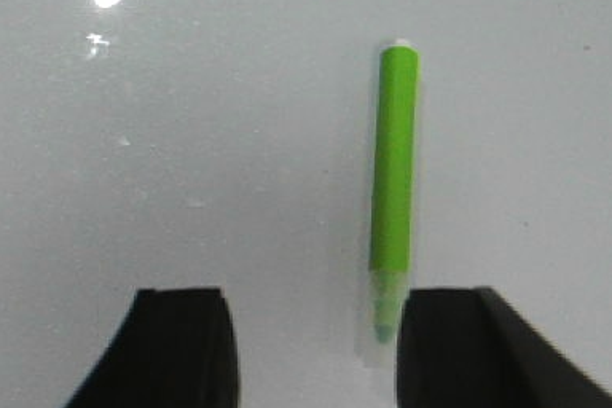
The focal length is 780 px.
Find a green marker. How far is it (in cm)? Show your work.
Pixel: (400, 61)
Edges: (385, 341), (399, 42)
Apparent size = sqrt((399 - 385)^2 + (341 - 42)^2) = 299 px
Physical size ≈ 12.3 cm
Depth = focal length * physical size / apparent size = 780 * 12.3 / 299 = 32.1 cm
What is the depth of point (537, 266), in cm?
31.6
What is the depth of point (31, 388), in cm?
30.0
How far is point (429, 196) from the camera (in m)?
0.32
